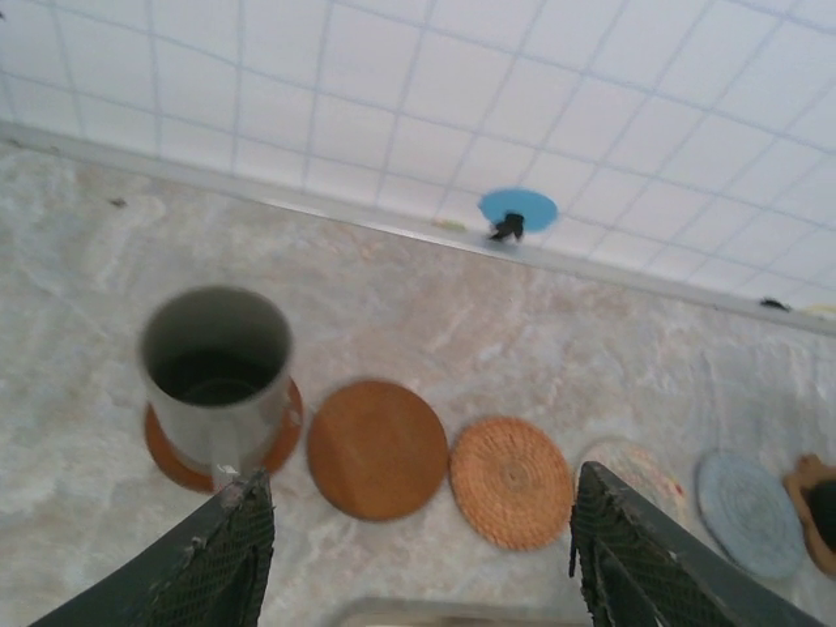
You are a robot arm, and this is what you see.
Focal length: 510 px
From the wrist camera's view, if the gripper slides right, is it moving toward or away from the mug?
Away from
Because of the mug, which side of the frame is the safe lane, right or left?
Right
